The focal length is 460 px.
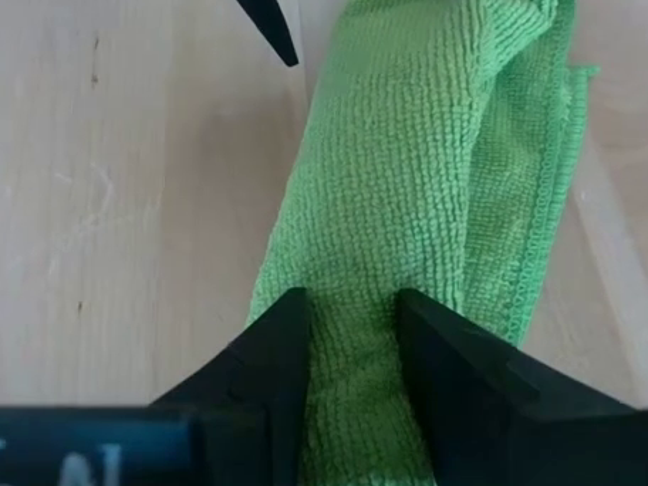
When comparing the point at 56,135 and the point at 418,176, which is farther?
the point at 56,135

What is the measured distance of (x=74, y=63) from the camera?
0.149 m

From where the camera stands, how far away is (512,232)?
12.9 cm

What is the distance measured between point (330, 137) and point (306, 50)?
5.7 centimetres

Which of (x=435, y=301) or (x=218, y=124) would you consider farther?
(x=218, y=124)

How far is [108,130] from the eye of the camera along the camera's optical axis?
141 mm

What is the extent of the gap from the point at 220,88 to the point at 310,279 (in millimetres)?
81

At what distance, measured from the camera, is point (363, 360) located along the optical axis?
0.095 metres

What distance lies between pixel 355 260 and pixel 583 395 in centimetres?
5.1

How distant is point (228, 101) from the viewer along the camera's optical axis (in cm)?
14.7

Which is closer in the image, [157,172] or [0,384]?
[0,384]

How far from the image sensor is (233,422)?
1.99 inches

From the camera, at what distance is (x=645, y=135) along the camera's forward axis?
0.153 metres

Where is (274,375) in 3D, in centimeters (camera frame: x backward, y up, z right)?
(-6.8, -2.0, -0.7)

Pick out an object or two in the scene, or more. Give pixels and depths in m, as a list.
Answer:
- bright lime green microfiber towel (415, 196): 0.108 m

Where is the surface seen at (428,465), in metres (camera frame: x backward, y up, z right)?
(-0.086, -0.041, 0.019)

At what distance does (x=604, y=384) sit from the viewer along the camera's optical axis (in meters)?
0.123

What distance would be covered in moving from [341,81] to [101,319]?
0.297 ft
